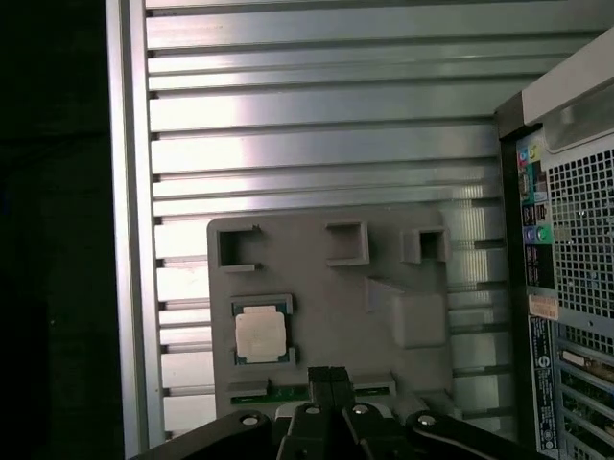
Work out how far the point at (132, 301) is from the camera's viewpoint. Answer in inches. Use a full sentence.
The point at (132, 301) is at a depth of 14 inches.
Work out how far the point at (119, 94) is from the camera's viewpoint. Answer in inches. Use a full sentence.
The point at (119, 94) is at a depth of 14 inches.
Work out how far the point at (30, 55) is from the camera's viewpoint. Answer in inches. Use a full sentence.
The point at (30, 55) is at a depth of 47 inches.
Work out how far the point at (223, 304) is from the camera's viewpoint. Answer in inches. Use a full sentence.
The point at (223, 304) is at a depth of 14 inches.
